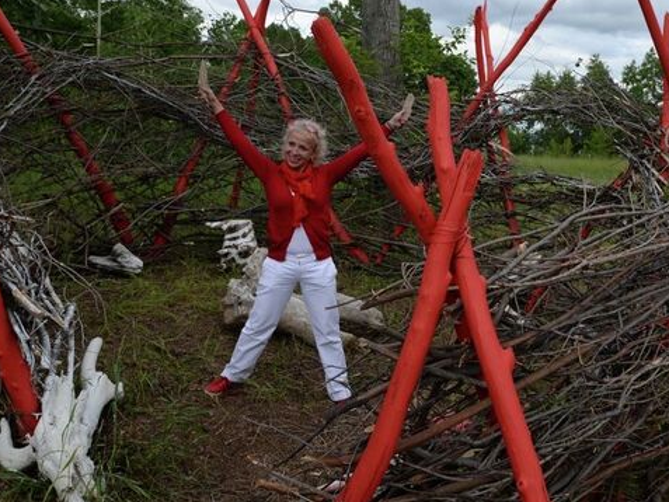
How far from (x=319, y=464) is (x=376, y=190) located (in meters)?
3.62

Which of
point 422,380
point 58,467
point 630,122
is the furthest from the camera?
point 630,122

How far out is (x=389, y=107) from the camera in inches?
201

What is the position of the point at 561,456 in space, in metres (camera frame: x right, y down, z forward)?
(0.64, 0.58, 1.81)

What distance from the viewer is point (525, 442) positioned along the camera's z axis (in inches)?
48.3

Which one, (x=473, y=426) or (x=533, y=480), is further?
(x=473, y=426)

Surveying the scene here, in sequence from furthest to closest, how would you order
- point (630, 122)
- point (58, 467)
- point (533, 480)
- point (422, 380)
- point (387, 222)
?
point (387, 222), point (630, 122), point (58, 467), point (422, 380), point (533, 480)

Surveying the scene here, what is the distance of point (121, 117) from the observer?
4.69 m

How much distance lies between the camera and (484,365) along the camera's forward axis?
52.1 inches

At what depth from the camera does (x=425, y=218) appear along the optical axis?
4.66ft

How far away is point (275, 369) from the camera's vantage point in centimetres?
363

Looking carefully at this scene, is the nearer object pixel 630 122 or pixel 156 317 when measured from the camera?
pixel 630 122

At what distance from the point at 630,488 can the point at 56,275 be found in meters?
3.68

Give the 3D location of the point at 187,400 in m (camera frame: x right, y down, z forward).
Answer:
(-0.68, 0.70, 3.25)

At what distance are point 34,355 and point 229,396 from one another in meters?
0.95

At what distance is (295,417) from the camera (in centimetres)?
320

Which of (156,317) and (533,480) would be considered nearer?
(533,480)

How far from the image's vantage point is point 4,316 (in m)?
2.55

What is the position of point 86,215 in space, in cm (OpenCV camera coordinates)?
(-197, -30, 555)

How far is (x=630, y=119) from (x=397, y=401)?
264 cm

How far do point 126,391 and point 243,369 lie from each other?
522 mm

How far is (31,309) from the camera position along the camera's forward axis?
2.46 meters

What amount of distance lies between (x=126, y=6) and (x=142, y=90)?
10.9 metres
